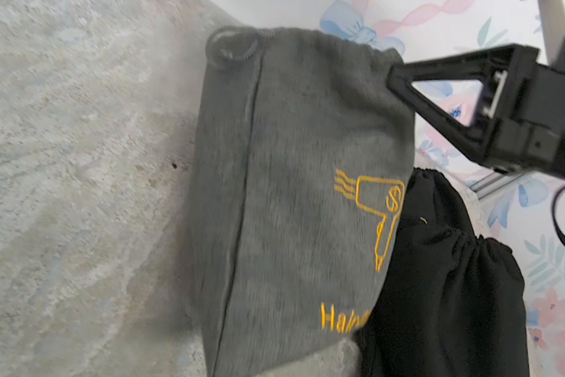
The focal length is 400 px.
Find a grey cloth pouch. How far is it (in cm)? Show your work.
Location: (304, 131)
Edge pixels: (278, 365), (318, 32)
Size in the image = √((318 − 278)² + (365 − 32)²) = 335 px
Real size ≈ 21.1 cm
Distance from the camera = focal length × real size / size in the image = 400 × 21.1 / 335 = 25.2 cm
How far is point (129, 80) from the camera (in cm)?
32.0
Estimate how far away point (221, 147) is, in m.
0.261
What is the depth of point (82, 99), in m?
0.282
